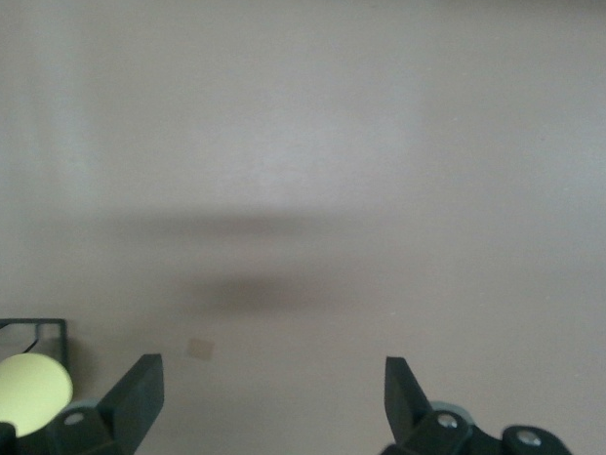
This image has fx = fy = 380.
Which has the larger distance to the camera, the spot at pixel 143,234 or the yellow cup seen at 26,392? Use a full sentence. Between the spot at pixel 143,234 and the yellow cup seen at 26,392, the one lying at greater depth is the spot at pixel 143,234.
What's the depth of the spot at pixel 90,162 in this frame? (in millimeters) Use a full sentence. The estimated depth of the spot at pixel 90,162 from the camera is 415 mm.
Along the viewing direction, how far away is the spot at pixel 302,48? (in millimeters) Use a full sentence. The depth at the spot at pixel 302,48 is 421 mm.
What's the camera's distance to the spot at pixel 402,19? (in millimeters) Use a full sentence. The distance from the camera to the spot at pixel 402,19 is 427 mm.
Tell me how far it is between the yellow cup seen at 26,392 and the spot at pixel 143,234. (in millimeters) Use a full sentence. Measured point to point, the yellow cup seen at 26,392 and the spot at pixel 143,234 are 183 mm apart.
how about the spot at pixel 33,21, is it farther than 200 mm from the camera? yep
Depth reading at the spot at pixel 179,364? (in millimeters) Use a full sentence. The spot at pixel 179,364 is at a depth of 450 mm.
